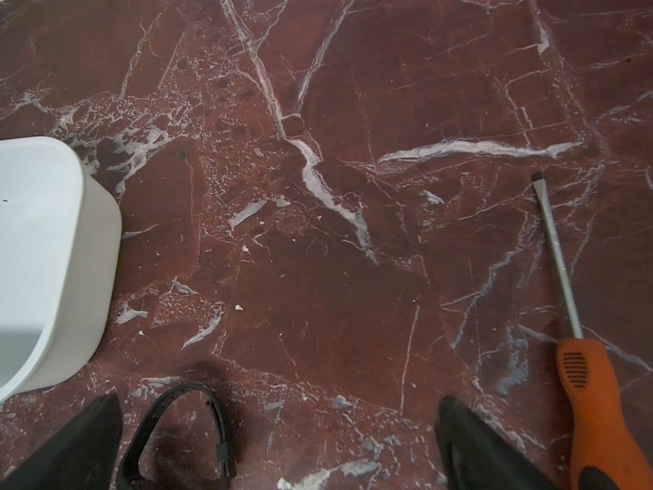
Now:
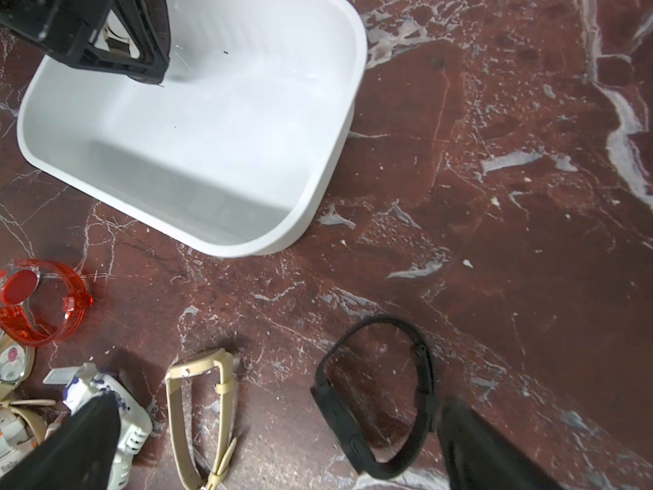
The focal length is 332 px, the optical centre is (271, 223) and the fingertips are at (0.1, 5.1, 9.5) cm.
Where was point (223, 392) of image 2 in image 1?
out of view
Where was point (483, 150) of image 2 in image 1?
[227, 211]
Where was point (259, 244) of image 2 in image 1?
[14, 381]
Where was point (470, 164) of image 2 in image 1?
[221, 226]
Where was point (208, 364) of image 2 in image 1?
out of view
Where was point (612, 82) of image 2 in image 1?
[294, 133]
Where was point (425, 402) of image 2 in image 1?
[219, 455]
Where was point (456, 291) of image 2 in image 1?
[236, 335]
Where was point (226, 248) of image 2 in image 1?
out of view
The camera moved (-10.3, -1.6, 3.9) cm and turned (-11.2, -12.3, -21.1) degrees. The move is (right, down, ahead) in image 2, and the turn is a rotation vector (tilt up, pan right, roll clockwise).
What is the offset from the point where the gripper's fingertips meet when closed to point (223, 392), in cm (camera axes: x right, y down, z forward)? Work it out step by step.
In image 1: out of view, so can't triangulate
Estimated depth ≈ 20.4 cm
Right of the camera ≈ -3.0 cm
Down from the camera ≈ 9.7 cm
Offset = (right, down, depth) − fingertips = (-3.0, 9.7, 20.4) − (0.1, 5.1, 9.5) = (-3.1, 4.6, 10.9) cm
Would closing now pinch that exact spot? no
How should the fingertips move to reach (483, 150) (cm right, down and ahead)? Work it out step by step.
In image 1: (227, 211)
Lens distortion: small
Corrected for the turn = (227, 211) rotated by (11.2, 12.3, 21.1) degrees = (317, 144)
Shift in x = 317 − 483 = -166 px
Pixels from centre = 317 − 271 = 46 px
Depth = (focal length × move right − pixels from centre × move ahead) ÷ shift = (332 × (-10.3) − 46 × 3.9) ÷ (-166) = (-3419.6 − 179.4) ÷ (-166) = -3599 ÷ (-166) = 21.7 cm
Right of the camera ≈ 14.0 cm
Down from the camera ≈ -4.5 cm
Offset = (right, down, depth) − fingertips = (14.0, -4.5, 21.7) − (0.1, 5.1, 9.5) = (13.9, -9.6, 12.2) cm
Would closing now pinch that exact spot? no
